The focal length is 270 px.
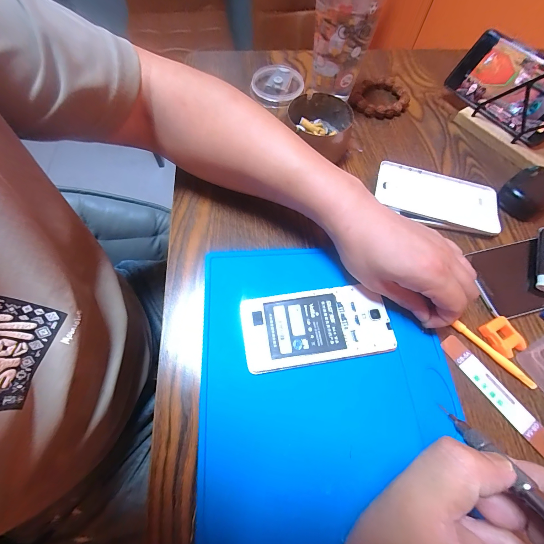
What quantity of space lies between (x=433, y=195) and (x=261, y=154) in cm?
23.5

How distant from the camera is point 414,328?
0.887ft

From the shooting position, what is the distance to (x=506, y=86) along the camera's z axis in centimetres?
37.9

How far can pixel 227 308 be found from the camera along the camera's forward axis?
0.937ft

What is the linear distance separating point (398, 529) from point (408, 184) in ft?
1.128

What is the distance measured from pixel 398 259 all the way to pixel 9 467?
35.5 cm

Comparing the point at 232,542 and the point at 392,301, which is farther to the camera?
the point at 392,301

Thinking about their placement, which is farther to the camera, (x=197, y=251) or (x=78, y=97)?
(x=197, y=251)

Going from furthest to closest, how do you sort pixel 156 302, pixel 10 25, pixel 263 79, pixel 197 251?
pixel 156 302
pixel 263 79
pixel 197 251
pixel 10 25

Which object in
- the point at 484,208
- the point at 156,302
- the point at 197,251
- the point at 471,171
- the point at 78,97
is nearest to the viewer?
the point at 78,97

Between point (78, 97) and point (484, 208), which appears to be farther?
point (484, 208)

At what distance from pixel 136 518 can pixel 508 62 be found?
80.7 cm

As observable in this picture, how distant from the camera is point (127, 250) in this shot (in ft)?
1.864

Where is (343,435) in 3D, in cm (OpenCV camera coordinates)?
(6.1, 13.9, 23.2)

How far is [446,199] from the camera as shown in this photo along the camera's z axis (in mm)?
344

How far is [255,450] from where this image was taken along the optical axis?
0.753ft

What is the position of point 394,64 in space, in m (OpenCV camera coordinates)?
(0.217, -0.367, 0.483)

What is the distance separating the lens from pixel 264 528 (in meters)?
0.203

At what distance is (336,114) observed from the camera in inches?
14.87

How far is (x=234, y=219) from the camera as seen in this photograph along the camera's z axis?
0.326m

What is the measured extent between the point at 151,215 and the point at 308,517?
0.541m

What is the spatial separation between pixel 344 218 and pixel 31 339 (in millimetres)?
305

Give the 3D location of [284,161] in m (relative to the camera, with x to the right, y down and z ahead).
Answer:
(0.011, -0.100, 0.247)
